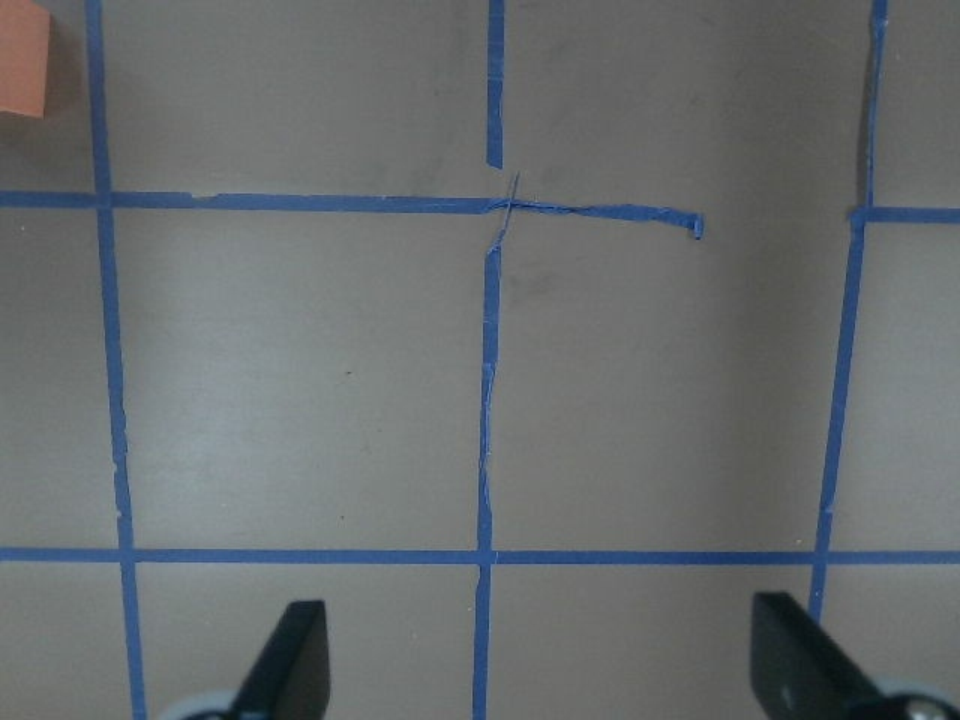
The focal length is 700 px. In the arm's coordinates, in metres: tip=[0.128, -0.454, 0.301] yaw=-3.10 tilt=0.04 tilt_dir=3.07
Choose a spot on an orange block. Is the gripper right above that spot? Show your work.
Orange block: pixel (35, 38)
Going straight down, the gripper lands at: (488, 400)
Error right in the picture ≈ -0.261 m
Error up in the picture ≈ 0.226 m
Picture right, in the arm's axes = (cos(yaw), sin(yaw)) = (cos(-3.10), sin(-3.10)) = (-0.999, -0.042)
Picture up, in the arm's axes = (-sin(yaw), cos(yaw)) = (0.042, -0.999)
Move = error right × picture right + error up × picture up = -0.261 × (-0.999, -0.042) + 0.226 × (0.042, -0.999) = (0.270, -0.215) m
Target = tip + move = (0.128, -0.454) + (0.270, -0.215) = (0.398, -0.669) m
Distance to move = √(0.270² + (-0.215)²) = 0.345 m
Lined up (within 0.02 m)? 0.345 ≥ 0.02, so no
